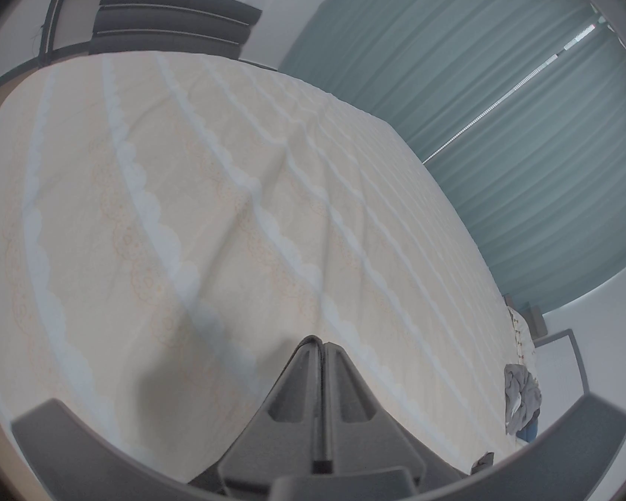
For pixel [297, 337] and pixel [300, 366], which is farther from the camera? pixel [297, 337]
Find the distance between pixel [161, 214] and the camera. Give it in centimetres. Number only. 10.3
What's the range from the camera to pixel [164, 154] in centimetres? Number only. 11.9
